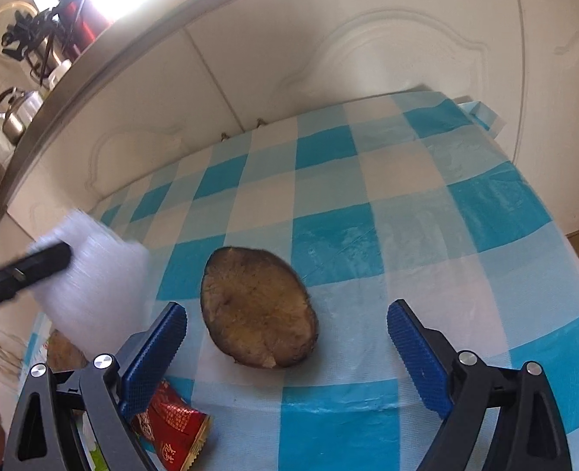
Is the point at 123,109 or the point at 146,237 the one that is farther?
the point at 123,109

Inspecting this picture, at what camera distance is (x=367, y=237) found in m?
0.156

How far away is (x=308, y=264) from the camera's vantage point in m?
0.160

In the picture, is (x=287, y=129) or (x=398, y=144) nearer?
(x=398, y=144)

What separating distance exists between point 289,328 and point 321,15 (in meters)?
0.283

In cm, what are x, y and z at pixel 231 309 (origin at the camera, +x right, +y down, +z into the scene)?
(-2.8, 3.6, 12.5)

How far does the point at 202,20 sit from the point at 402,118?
23.5 centimetres

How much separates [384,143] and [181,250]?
0.194 m

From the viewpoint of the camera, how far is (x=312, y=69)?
255 mm

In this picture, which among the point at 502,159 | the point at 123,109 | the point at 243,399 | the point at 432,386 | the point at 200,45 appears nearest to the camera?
the point at 432,386

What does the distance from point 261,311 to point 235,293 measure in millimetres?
17

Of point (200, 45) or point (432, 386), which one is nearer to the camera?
point (432, 386)

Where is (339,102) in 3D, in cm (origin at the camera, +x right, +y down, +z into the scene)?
(5.9, -15.8, 28.5)

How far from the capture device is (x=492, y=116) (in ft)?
0.714

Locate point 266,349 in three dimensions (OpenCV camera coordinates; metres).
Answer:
(-0.011, 0.051, 0.113)

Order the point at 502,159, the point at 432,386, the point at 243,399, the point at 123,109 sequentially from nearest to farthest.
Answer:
the point at 432,386
the point at 243,399
the point at 502,159
the point at 123,109

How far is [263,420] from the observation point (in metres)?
0.108

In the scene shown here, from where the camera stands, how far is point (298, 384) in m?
0.115

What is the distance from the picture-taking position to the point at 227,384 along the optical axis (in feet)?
0.415

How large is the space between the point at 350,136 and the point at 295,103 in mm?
103

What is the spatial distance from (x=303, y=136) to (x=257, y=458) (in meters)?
0.266

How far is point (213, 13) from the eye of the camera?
0.200m

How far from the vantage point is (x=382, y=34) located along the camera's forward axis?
0.212 metres
